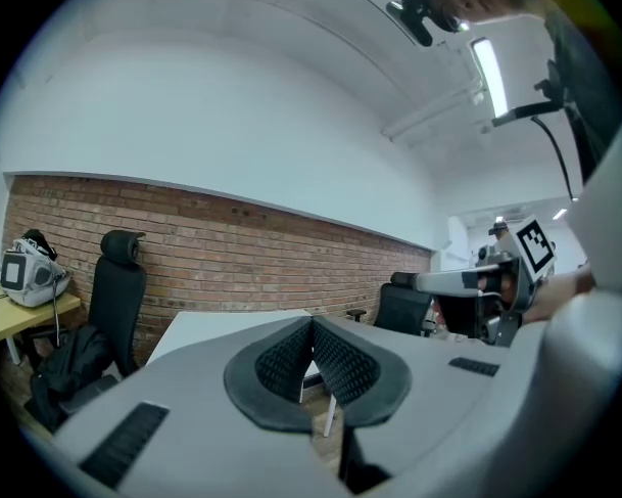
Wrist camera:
* **distance camera to point (x=355, y=288):** 1374 mm
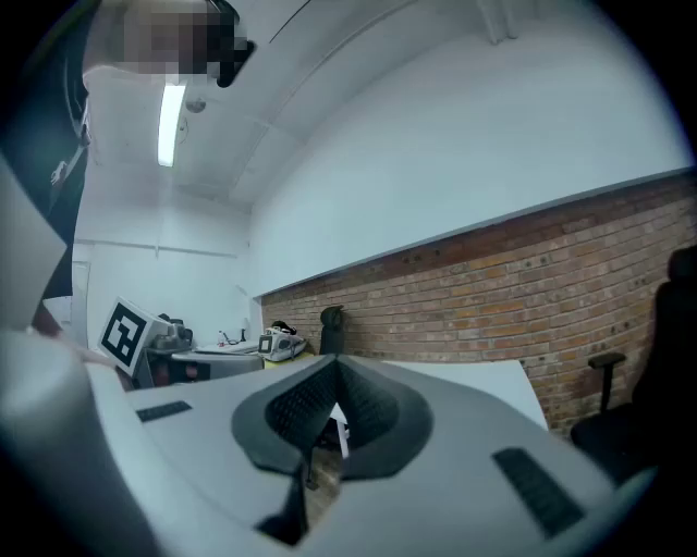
* **distance camera to point (x=289, y=351):** 1196 mm
